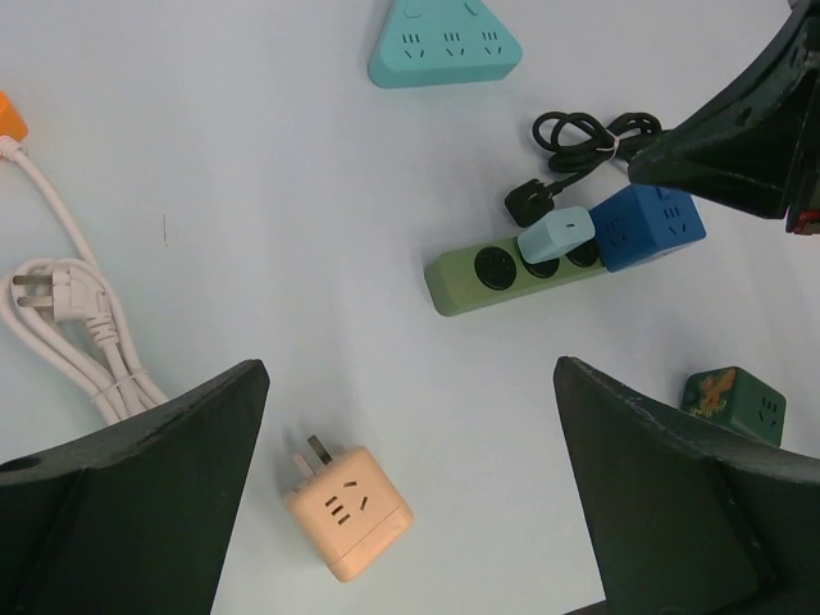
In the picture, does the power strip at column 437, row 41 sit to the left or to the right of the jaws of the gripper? right
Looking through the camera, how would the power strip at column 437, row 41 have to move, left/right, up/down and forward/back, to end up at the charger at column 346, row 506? left by 6.1 cm, then down by 35.9 cm, then back by 15.4 cm
